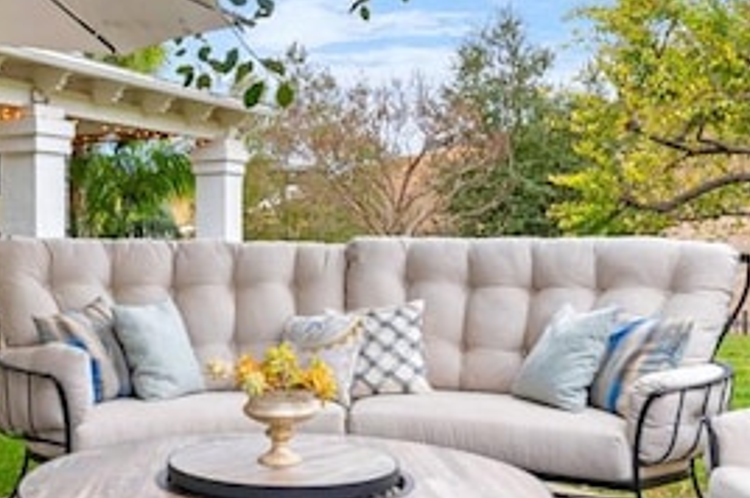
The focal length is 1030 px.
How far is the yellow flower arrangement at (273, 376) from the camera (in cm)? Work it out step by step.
Edges: (210, 368), (334, 373)
Physical size ≈ 32.6 cm
Apparent size = √((334 - 210)² + (373 - 368)²) = 124 px
Distance = focal length × physical size / apparent size = 1030 × 32.6 / 124 = 270.8 cm
